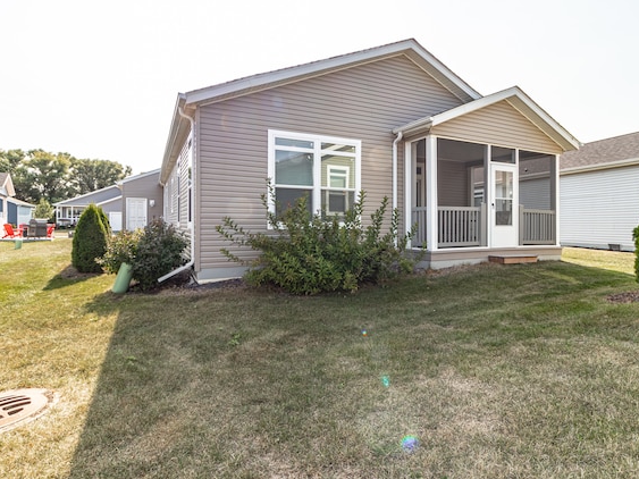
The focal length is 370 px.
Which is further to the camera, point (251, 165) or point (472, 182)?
point (472, 182)

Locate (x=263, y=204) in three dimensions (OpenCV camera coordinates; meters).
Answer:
(-1.07, -0.67, 7.12)

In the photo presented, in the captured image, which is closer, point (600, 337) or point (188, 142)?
point (600, 337)

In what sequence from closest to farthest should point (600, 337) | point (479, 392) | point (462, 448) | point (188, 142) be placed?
point (462, 448)
point (479, 392)
point (600, 337)
point (188, 142)

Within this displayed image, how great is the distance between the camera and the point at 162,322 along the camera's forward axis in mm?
4896

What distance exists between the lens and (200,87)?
654cm

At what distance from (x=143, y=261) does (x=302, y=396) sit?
5200 millimetres

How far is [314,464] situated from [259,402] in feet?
2.80

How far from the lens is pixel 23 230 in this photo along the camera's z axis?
22276 millimetres

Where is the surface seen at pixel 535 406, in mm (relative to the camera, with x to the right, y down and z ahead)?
(1415, 1097, 2394)

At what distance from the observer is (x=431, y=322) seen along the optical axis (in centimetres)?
464

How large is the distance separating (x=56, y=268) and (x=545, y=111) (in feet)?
41.1

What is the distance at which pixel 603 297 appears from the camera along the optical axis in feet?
16.9

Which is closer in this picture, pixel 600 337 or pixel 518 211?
pixel 600 337

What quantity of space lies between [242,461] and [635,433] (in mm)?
2189

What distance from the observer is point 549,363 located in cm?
305

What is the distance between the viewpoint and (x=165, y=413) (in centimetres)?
259

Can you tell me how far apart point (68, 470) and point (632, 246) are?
56.4 ft

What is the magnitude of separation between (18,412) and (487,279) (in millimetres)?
6845

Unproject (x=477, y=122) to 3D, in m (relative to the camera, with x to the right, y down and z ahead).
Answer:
(3.53, -2.63, 8.19)

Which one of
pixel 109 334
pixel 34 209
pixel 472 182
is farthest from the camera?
pixel 34 209

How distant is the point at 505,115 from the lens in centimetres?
851

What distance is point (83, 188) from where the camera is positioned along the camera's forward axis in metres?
52.9
